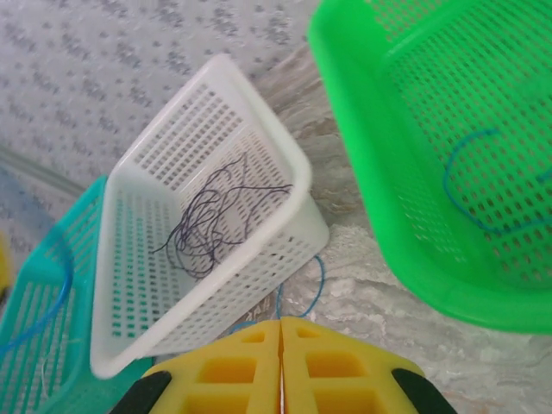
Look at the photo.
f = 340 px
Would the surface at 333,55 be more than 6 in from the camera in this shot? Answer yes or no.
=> yes
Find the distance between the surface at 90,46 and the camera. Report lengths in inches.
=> about 22.5 in
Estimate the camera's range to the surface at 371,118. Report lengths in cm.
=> about 26.1 cm
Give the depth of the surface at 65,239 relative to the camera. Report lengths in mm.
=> about 591 mm
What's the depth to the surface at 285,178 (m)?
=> about 0.404 m
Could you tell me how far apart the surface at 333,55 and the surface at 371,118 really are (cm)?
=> about 8.6 cm
